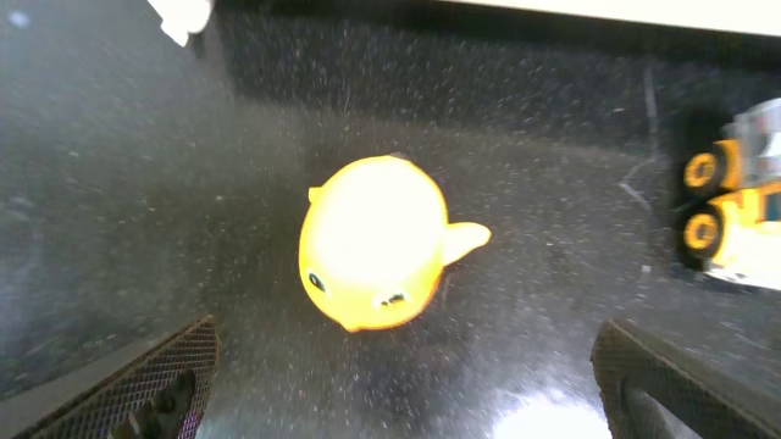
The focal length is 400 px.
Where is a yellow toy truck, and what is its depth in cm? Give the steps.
Position in the image: (734, 227)
Edges: (732, 123), (732, 282)
Size in pixels = 282 - 123 = 159 px
Real size ≈ 9.8 cm
Depth = focal length × real size / size in pixels = 400 × 9.8 / 159 = 24.7 cm
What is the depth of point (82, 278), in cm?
28.5
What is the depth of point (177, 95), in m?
0.326
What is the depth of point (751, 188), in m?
0.222
